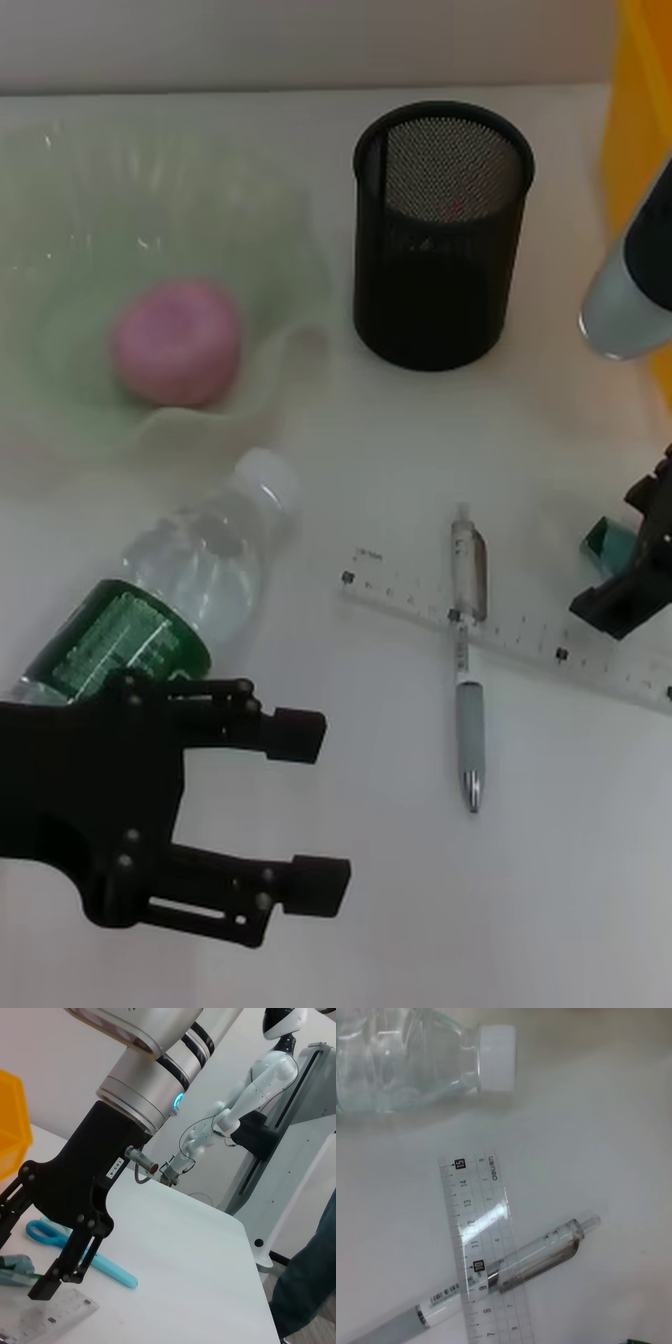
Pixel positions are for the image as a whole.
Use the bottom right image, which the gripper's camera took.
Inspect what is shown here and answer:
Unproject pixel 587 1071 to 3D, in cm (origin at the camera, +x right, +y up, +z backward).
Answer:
(4.9, 6.1, -24.6)

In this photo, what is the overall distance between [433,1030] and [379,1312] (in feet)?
0.444

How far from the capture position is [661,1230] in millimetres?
210

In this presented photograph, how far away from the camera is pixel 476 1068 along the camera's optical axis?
21.7 cm

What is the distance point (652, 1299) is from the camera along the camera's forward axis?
19.8 centimetres

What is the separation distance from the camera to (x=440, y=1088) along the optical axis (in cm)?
22.7

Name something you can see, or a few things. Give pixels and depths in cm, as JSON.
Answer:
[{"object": "ruler", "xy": [489, 1246], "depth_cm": 20.8}]

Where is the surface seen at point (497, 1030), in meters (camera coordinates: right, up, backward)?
(-0.003, 0.070, -0.205)

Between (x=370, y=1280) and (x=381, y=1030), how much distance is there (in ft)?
0.387

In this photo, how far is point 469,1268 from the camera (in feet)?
0.666

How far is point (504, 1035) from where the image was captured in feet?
0.669

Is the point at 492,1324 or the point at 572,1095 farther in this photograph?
the point at 572,1095

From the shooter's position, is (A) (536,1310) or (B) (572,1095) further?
(B) (572,1095)

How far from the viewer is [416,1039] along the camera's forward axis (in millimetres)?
207

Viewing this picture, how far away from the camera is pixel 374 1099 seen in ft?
0.704

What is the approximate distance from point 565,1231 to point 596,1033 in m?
0.127

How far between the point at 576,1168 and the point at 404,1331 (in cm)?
11.5
